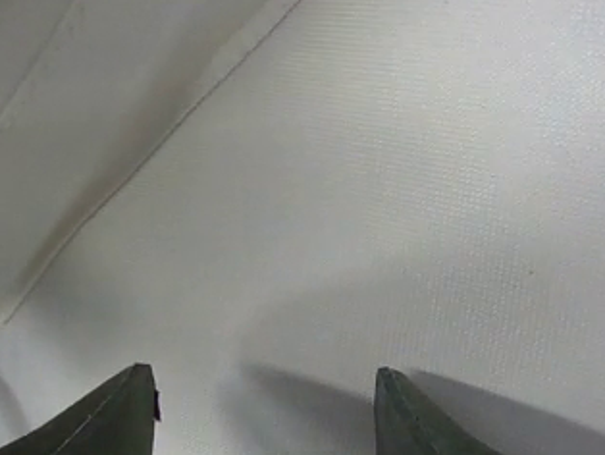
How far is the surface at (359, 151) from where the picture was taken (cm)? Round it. Approx. 15 cm
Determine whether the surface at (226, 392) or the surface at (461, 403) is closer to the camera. The surface at (461, 403)
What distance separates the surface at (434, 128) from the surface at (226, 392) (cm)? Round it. Approx. 8 cm
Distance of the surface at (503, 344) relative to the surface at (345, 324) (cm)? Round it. Approx. 3 cm
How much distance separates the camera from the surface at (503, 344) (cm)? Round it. Approx. 14 cm
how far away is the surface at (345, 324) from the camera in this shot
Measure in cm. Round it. Approx. 16 cm
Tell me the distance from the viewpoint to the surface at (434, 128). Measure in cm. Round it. Approx. 14 cm
